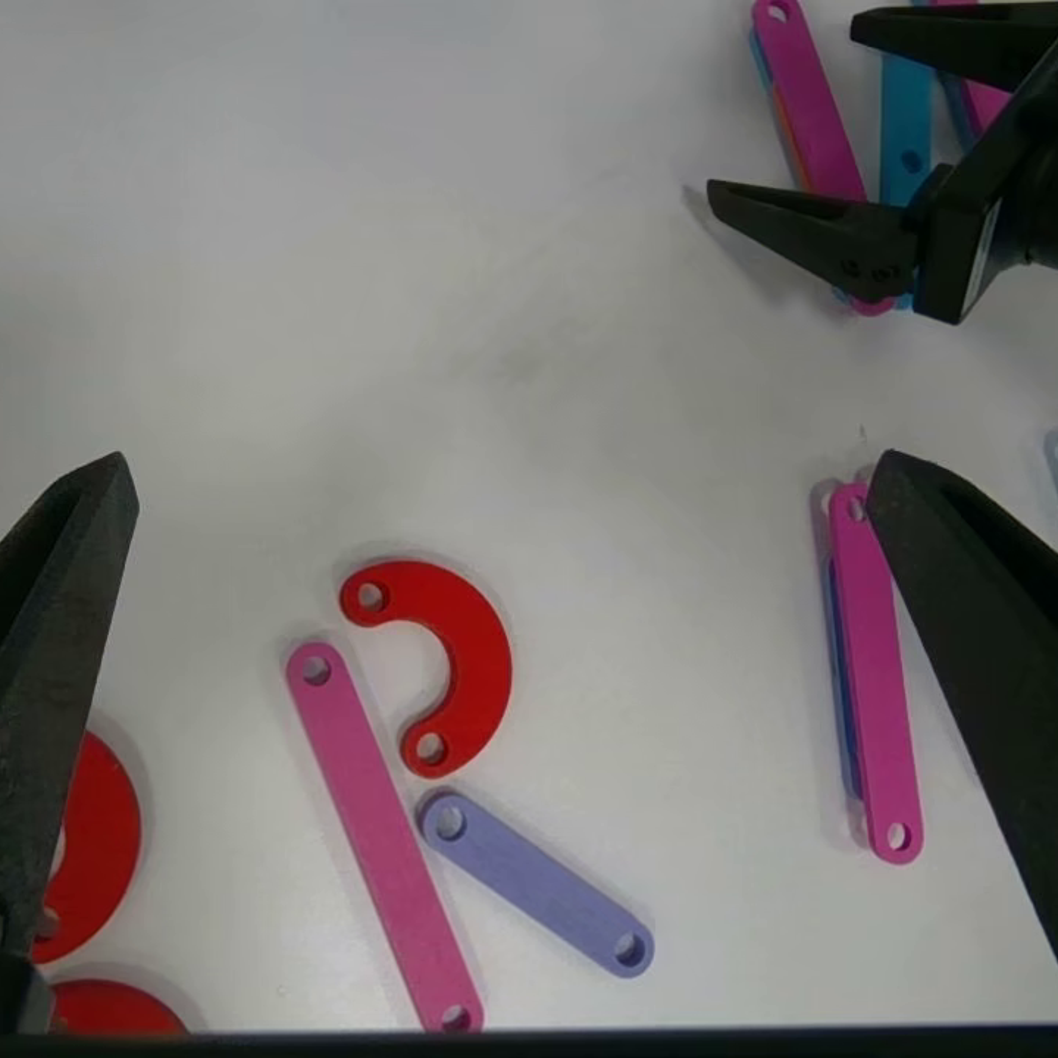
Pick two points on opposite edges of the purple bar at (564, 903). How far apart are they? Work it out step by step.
True size: about 9.1 cm
Opposite edges: (422, 802), (649, 963)
Size in pixels = sqrt((649 - 422)^2 + (963 - 802)^2) = 278 px
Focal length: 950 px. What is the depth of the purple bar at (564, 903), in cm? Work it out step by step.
Distance from the camera = focal length * true size / size in pixels = 950 * 9.1 / 278 = 31.1 cm
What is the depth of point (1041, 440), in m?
0.370
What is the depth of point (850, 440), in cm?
35.0
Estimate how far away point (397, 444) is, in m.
0.311
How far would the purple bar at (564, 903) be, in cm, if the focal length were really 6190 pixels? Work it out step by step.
Distance from the camera = focal length * true size / size in pixels = 6190 * 9.1 / 278 = 202.6 cm
